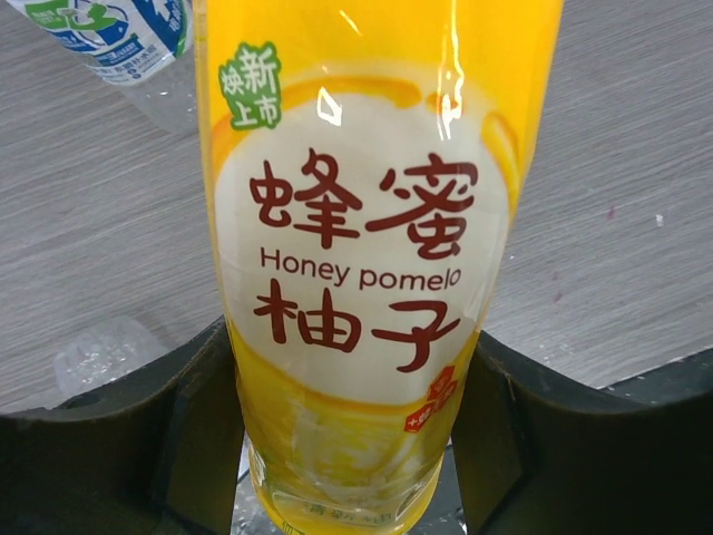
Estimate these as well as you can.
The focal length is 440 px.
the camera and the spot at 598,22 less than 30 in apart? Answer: Yes.
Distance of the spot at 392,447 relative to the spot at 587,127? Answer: ~12.2 in.
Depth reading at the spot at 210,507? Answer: ~4.0 in.
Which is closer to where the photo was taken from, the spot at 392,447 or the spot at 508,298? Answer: The spot at 392,447.
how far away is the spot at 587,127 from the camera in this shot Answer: ~12.5 in.
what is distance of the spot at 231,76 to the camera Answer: ~2.6 in.
